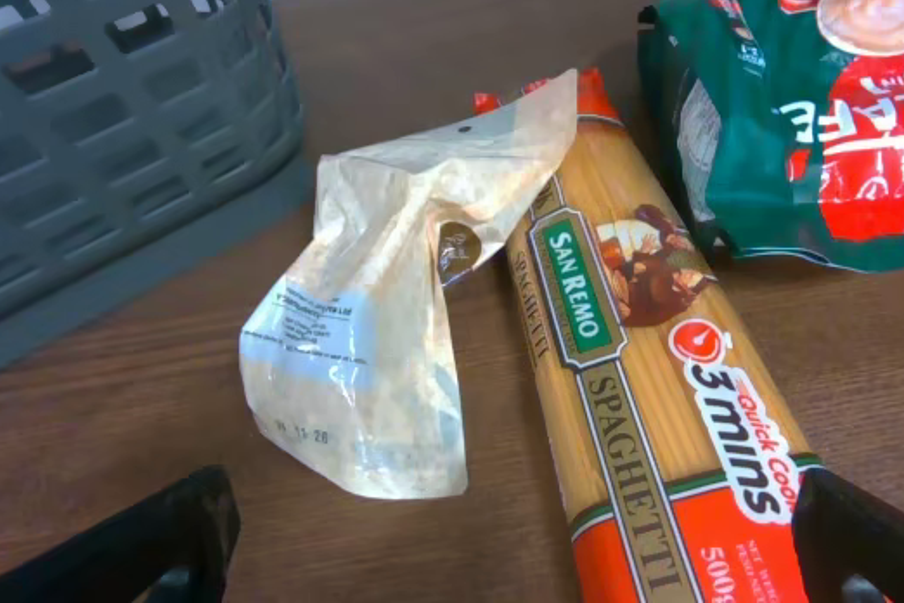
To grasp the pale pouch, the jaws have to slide left.
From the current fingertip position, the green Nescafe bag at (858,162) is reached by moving 140mm right, 24mm up and 160mm forward.
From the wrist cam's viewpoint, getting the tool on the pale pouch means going up.
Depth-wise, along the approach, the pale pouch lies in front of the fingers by 150mm.
